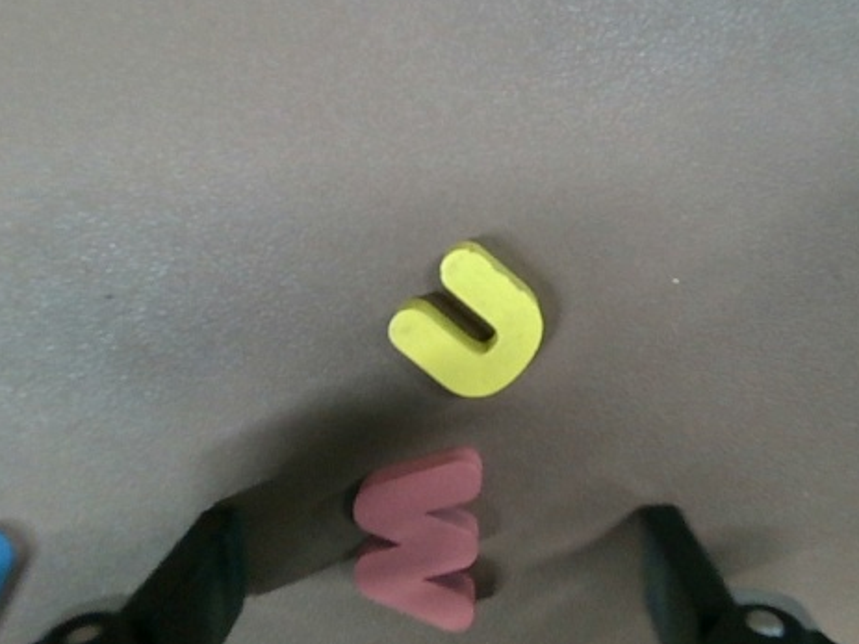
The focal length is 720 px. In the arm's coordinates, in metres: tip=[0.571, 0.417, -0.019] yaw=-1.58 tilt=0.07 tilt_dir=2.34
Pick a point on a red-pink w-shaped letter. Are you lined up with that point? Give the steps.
Red-pink w-shaped letter: at (422, 540)
Spot straight below the gripper: (443, 520)
Gap right in the picture: about -0.001 m
Gap up in the picture: about 0.009 m (measured in the arm's xy plane; from this camera angle, the point appears below the landing spot)
Picture right, in the arm's axes = (cos(yaw), sin(yaw)) = (cos(-1.58), sin(-1.58)) = (-0.009, -1.000)
Picture up, in the arm's axes = (-sin(yaw), cos(yaw)) = (1.000, -0.009)
Move = gap right * picture right + gap up * picture up = -0.001 * (-0.009, -1.000) + 0.009 * (1.000, -0.009) = (0.009, 0.001) m
Goal = tip + move = (0.571, 0.417) + (0.009, 0.001) = (0.580, 0.418) m
Length of the move = sqrt(0.009^2 + 0.001^2) = 0.009 m
Lined up (within 0.02 m)? 0.009 < 0.02, so yes
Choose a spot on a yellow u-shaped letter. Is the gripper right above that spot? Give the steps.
Yellow u-shaped letter: at (512, 336)
Spot straight below the gripper: (443, 520)
Gap right in the picture: about 0.017 m
Gap up in the picture: about 0.051 m
Picture right, in the arm's axes = (cos(yaw), sin(yaw)) = (cos(-1.58), sin(-1.58)) = (-0.009, -1.000)
Picture up, in the arm's axes = (-sin(yaw), cos(yaw)) = (1.000, -0.009)
Move = gap right * picture right + gap up * picture up = 0.017 * (-0.009, -1.000) + 0.051 * (1.000, -0.009) = (0.051, -0.017) m
Goal = tip + move = (0.571, 0.417) + (0.051, -0.017) = (0.622, 0.400) m
Length of the move = sqrt(0.051^2 + (-0.017)^2) = 0.054 m
Lined up (within 0.02 m)? 0.054 >= 0.02, so no
